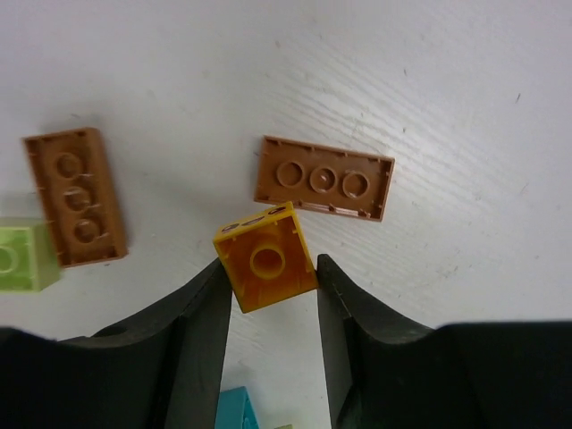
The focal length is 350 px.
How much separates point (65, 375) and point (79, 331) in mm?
175

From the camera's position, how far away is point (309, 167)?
0.172 metres

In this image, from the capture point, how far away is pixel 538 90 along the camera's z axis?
7.02 inches

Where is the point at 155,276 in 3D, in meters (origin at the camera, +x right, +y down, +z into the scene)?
(-0.070, 0.031, 0.186)

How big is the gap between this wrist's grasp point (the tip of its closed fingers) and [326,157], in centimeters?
5.8

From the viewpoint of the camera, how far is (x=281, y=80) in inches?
6.76

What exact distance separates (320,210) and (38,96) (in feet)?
0.481

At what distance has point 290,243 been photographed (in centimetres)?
12.4

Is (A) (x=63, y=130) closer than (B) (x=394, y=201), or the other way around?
(A) (x=63, y=130)

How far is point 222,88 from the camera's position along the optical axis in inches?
6.74

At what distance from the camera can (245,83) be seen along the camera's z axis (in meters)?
0.171

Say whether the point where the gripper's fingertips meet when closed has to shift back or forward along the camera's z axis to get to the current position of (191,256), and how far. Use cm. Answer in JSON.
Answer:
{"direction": "forward", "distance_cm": 3.6}

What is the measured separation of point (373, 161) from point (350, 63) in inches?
1.94

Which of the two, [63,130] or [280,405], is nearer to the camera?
[63,130]

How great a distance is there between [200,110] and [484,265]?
0.172m

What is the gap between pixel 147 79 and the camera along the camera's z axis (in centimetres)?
16.9

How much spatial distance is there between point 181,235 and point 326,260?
8.6 cm

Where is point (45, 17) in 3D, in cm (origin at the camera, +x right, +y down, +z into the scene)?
(-11.2, -9.2, 16.2)

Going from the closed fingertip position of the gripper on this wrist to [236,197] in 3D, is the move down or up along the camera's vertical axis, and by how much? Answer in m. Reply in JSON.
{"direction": "up", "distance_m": 0.029}

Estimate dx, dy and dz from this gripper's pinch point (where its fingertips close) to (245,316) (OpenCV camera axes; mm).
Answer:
(-18, 35, 44)

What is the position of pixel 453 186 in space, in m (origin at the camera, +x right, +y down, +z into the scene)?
(0.087, -0.016, 0.185)

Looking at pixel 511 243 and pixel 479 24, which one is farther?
pixel 511 243

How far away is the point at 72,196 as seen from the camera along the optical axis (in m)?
0.169

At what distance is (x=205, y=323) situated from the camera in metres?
0.098

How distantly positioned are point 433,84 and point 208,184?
0.404 ft
